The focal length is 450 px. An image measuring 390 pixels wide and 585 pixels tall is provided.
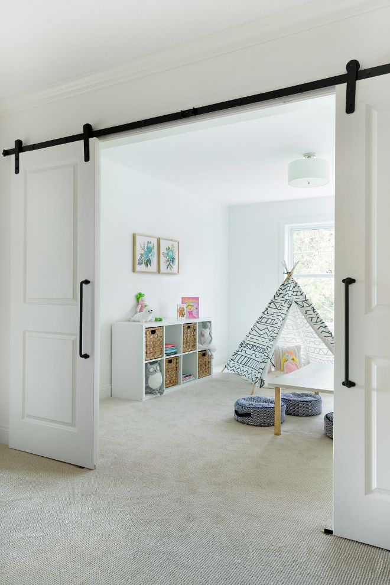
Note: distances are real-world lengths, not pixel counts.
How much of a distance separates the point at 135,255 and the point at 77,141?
7.85 feet

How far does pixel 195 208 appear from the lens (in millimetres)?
6484

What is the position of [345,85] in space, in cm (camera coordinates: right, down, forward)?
(70, -96, 208)

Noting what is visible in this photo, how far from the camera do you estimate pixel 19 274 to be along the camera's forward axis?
3.16 meters

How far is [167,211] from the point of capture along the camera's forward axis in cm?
587

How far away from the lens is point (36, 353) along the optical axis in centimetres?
309

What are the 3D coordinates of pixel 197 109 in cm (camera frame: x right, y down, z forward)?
(2, -103, 252)

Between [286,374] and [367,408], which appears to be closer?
[367,408]

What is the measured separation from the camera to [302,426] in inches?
153

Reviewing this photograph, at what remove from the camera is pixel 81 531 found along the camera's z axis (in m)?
2.10

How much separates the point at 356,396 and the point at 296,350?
11.2 feet

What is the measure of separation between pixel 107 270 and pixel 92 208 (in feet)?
6.80

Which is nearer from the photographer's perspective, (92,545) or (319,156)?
(92,545)

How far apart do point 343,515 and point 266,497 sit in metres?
0.53

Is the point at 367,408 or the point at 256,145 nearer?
the point at 367,408

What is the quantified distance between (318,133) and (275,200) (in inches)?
108

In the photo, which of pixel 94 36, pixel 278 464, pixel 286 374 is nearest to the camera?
pixel 94 36

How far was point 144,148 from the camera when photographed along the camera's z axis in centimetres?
443

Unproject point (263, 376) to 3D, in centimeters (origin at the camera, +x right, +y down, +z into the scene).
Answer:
(61, 75, 399)

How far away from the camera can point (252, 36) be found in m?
2.35

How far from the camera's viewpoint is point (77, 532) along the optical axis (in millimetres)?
2092

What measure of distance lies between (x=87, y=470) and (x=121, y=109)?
229 cm

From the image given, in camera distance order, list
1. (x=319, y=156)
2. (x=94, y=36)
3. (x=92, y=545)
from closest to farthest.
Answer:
(x=92, y=545)
(x=94, y=36)
(x=319, y=156)
